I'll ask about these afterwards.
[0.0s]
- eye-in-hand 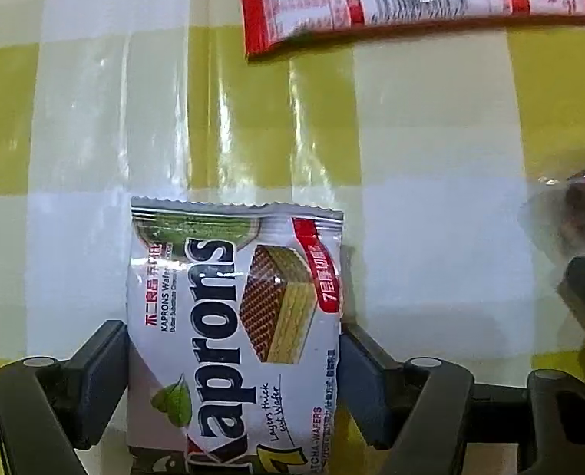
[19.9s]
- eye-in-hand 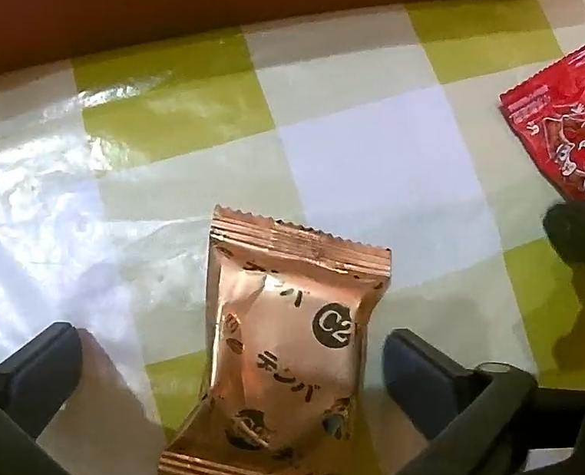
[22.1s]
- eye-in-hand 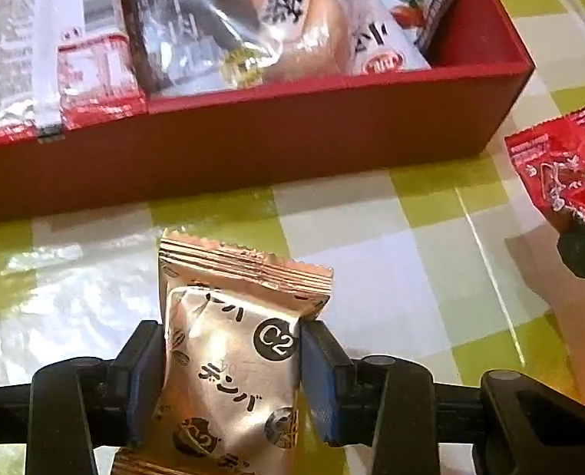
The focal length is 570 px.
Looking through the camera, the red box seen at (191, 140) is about 0.21 m away.
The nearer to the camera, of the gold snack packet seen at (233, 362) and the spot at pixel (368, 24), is the gold snack packet seen at (233, 362).
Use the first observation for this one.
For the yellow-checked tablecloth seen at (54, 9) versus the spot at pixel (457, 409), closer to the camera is the spot at pixel (457, 409).
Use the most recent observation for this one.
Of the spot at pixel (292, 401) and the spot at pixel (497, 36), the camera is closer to the spot at pixel (292, 401).
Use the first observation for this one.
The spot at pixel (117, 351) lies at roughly 0.14 m from the camera.
